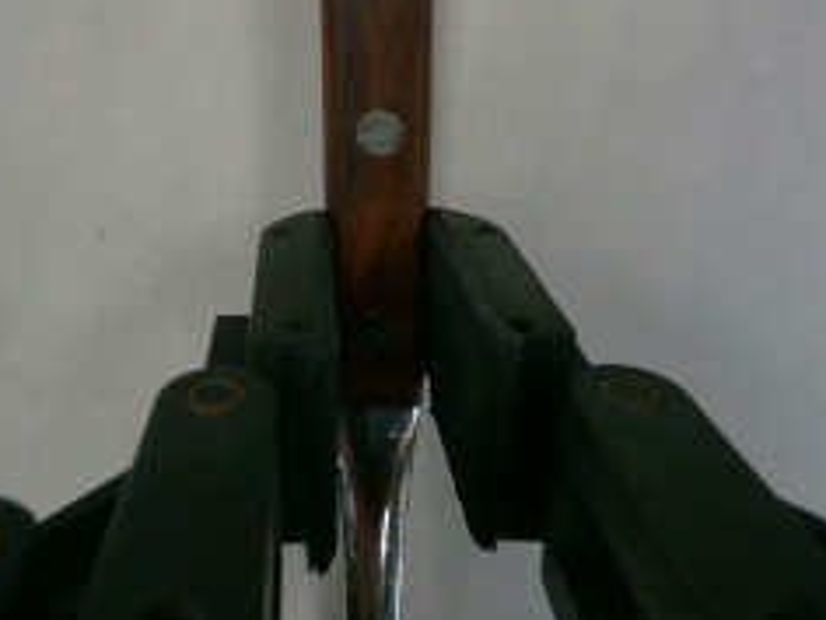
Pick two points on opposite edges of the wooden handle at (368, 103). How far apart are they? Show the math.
Real span ≈ 1.1 cm
Edge pixels: (327, 103), (428, 103)
Apparent span = 428 − 327 = 101 px
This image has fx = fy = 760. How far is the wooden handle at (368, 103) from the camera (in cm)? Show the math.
Depth = focal length × real span / apparent span = 760 × 1.1 / 101 = 8.3 cm
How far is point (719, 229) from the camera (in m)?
0.12
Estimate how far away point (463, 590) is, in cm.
11.6
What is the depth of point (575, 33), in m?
0.12
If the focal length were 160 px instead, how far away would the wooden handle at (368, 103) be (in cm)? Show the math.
Depth = focal length × real span / apparent span = 160 × 1.1 / 101 = 1.7 cm
